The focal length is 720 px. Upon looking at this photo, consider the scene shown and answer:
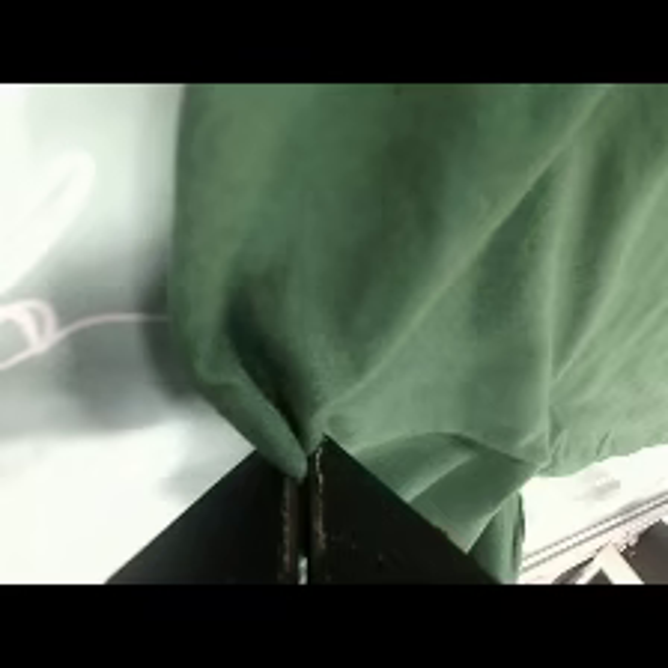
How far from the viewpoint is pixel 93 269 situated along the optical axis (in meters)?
0.12

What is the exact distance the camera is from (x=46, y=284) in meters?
0.12

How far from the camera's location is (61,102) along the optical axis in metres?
0.10

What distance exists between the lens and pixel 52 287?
12.0cm

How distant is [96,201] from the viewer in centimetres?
11.4

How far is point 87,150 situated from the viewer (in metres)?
0.11

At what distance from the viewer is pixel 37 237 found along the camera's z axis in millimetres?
112

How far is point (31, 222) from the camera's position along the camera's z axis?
11.0cm

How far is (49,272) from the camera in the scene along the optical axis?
0.12m
